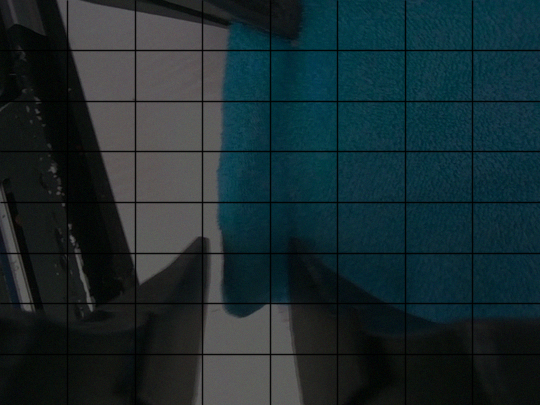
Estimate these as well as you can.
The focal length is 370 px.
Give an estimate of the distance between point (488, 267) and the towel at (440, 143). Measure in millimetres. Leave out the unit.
46
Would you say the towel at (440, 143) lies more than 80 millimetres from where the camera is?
yes
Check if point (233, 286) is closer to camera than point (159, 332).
no
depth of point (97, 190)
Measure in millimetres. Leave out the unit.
207
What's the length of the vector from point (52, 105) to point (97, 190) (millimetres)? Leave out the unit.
62
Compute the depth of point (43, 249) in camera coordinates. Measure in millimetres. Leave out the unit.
213
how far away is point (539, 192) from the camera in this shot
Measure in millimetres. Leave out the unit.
124
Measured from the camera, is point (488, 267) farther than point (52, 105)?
no
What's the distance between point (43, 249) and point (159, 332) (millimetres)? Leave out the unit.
189
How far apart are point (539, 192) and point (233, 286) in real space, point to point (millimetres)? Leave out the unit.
111
